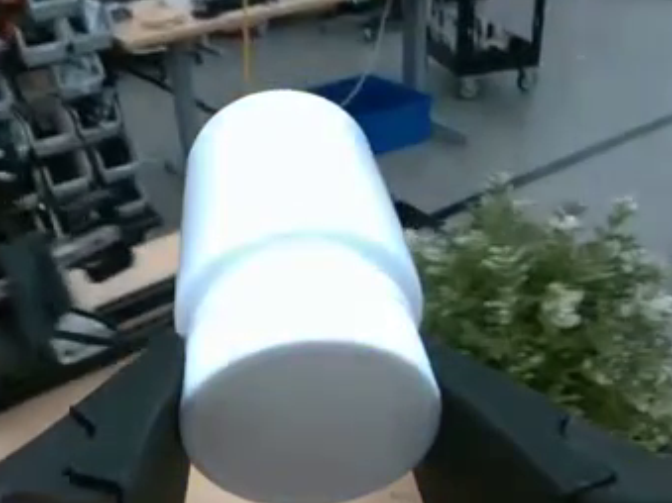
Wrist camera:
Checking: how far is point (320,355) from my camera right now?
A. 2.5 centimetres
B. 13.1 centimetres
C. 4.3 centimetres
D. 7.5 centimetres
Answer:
D
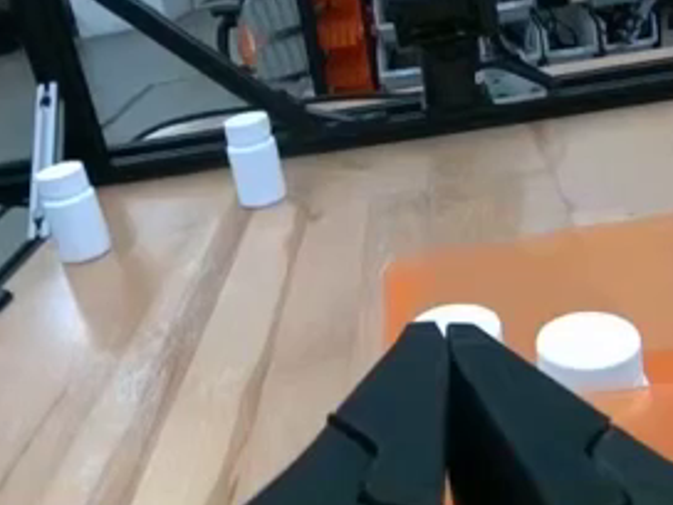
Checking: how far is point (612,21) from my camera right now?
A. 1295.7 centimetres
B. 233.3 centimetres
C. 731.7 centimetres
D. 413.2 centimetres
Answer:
B
